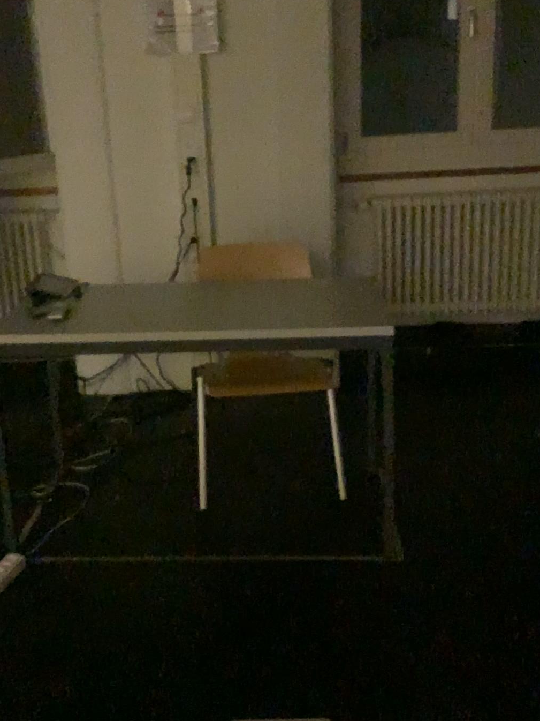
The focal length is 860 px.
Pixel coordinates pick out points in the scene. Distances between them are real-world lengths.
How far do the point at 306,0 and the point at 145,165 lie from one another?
0.96 m

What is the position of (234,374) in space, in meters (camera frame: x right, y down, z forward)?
(-0.12, 0.05, 2.94)

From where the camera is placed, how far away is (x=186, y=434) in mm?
3561

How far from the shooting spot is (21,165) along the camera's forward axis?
4.12 metres

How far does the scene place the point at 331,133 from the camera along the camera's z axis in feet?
11.9

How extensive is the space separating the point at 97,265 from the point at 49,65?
88cm

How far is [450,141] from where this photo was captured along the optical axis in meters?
4.15

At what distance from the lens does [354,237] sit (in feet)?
14.0

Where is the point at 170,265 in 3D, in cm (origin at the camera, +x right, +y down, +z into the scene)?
(-44, -42, 375)

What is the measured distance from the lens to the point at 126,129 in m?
3.62

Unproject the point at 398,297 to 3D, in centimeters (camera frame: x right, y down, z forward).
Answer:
(64, -31, 429)

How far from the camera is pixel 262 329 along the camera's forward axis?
2511mm

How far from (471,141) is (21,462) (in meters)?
2.55

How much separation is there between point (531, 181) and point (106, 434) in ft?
7.62

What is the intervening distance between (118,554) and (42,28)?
2189mm

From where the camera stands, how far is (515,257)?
4.17 m

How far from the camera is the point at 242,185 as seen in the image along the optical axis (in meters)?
3.71
